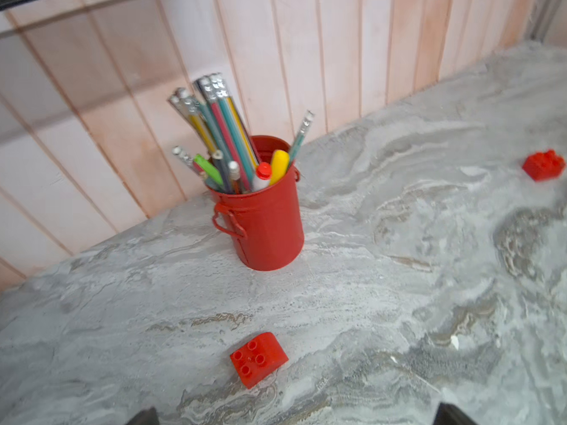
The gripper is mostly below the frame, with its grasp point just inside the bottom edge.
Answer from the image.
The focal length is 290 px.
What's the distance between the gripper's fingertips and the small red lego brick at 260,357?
The gap between the jaw tips and the small red lego brick at 260,357 is about 185 millimeters.
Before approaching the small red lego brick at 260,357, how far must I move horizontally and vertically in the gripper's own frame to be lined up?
To center the small red lego brick at 260,357 on the tool axis, the gripper moves 35 millimeters left and 116 millimeters down.
